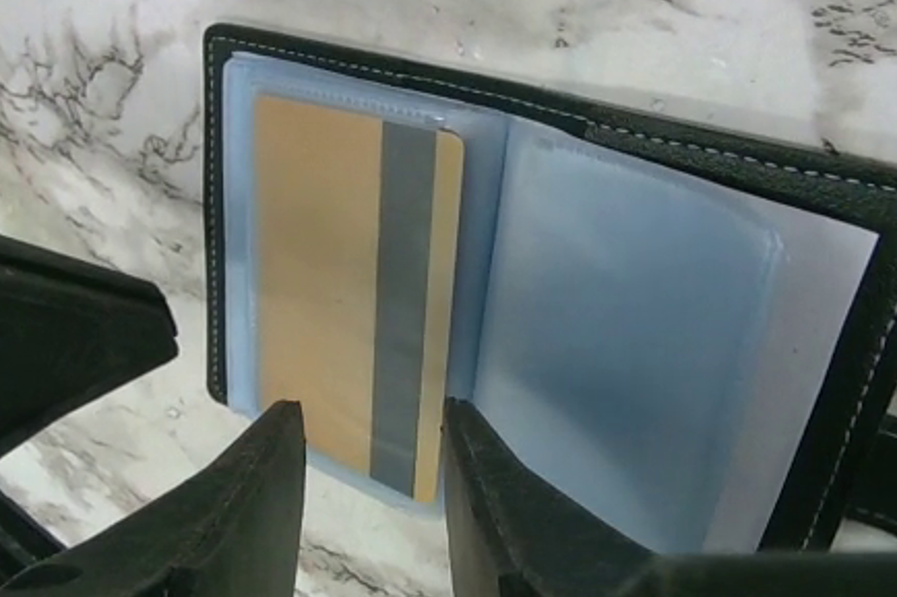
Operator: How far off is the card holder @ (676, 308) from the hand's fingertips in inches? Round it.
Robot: 2 inches
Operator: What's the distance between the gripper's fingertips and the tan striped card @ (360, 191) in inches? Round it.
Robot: 2 inches
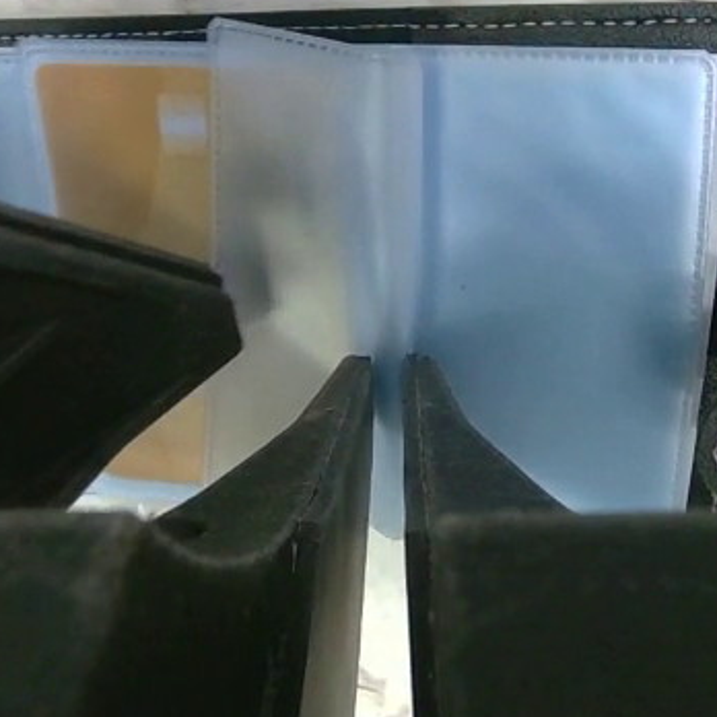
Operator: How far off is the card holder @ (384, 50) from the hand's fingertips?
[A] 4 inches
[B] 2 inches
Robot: B
